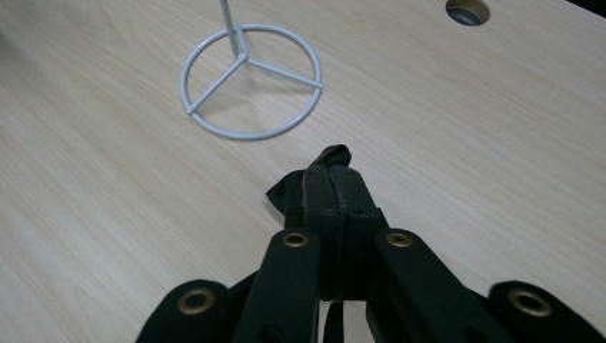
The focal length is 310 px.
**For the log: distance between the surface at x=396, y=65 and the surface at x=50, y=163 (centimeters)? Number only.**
33.1

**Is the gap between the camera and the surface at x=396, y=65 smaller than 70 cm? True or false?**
true

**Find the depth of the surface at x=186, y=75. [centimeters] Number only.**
30.2

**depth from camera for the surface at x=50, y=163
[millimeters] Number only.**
266

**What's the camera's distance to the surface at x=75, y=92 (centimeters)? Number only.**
29.6

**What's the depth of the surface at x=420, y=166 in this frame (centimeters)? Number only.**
26.9

